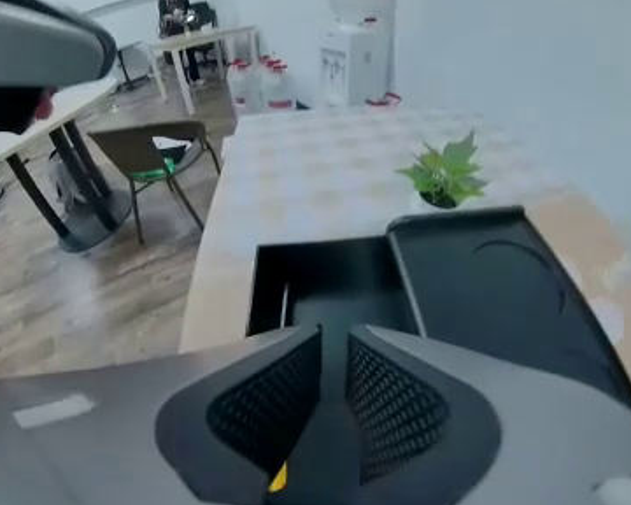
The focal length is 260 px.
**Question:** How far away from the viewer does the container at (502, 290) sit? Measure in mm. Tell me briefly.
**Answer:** 167 millimetres from the camera.

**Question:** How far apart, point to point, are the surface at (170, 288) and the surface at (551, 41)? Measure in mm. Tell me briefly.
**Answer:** Just about 1753 millimetres.

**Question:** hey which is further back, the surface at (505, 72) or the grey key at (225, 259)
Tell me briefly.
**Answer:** I don't see the grey key anywhere in the frame.

